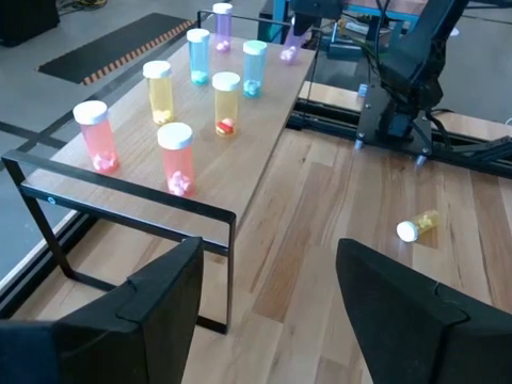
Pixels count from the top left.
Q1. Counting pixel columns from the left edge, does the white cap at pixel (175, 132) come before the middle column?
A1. yes

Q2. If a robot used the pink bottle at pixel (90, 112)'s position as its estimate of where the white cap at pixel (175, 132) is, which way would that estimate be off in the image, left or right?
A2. left

